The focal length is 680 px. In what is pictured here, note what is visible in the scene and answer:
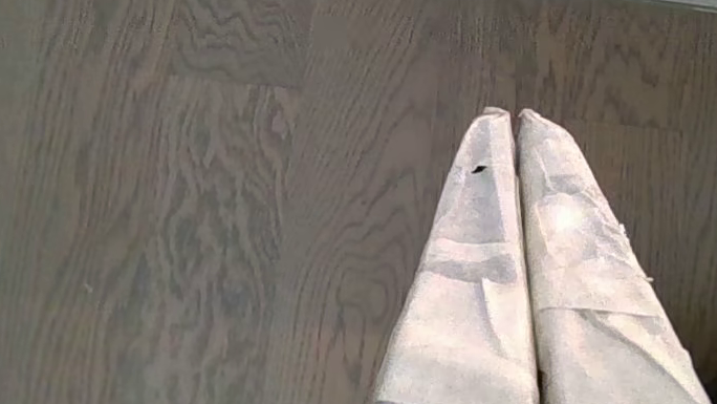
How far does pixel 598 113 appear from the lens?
2.181ft

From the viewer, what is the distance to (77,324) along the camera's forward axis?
692 mm

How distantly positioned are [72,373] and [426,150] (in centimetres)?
39.5

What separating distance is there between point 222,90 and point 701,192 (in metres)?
0.492

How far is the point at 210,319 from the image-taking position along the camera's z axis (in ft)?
2.233

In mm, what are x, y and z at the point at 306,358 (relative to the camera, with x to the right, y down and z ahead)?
(-46, 149, 670)

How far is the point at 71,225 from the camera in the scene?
0.698 metres

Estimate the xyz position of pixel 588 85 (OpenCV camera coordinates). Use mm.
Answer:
(235, -118, 667)

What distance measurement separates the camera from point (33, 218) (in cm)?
70.2

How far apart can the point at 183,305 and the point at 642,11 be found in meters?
0.544

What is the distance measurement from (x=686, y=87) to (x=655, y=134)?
0.060m

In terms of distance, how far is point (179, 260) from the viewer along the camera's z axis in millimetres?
686

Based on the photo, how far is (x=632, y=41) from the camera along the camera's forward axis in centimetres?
66.6

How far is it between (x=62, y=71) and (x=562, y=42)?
500 mm

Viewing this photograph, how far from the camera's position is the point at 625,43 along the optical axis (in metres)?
0.666

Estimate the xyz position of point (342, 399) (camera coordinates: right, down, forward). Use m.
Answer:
(-0.013, 0.187, 0.665)

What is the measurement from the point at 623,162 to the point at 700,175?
0.266 feet

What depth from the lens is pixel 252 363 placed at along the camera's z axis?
67.5 cm
